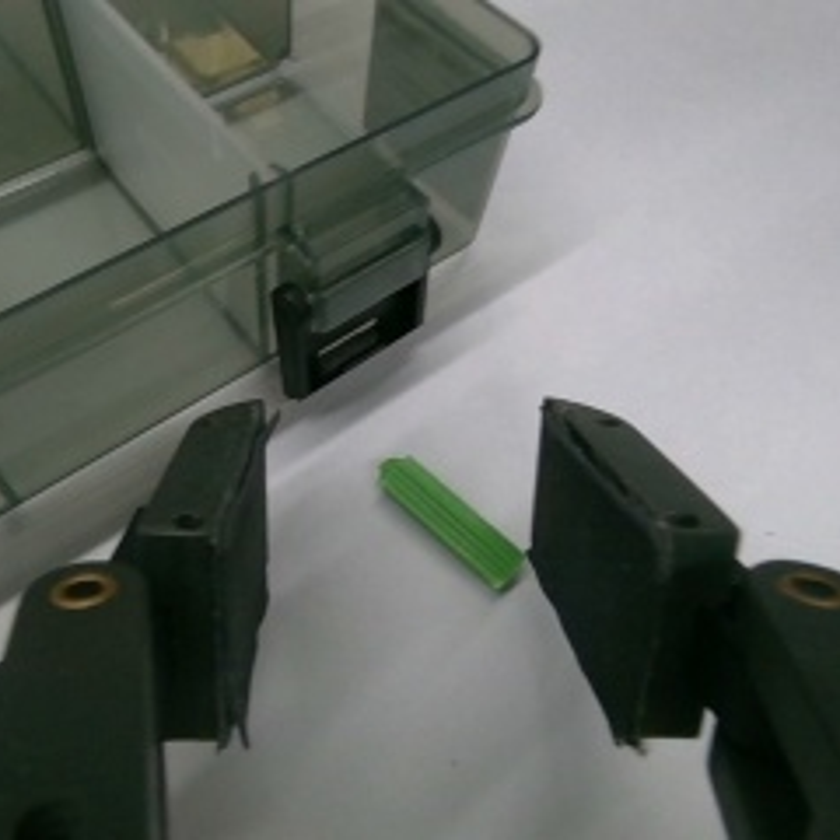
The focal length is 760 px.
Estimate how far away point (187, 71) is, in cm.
15.2
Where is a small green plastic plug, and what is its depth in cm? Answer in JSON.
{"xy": [449, 523], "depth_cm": 11.3}
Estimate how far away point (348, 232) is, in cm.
10.2
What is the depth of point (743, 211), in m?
0.15
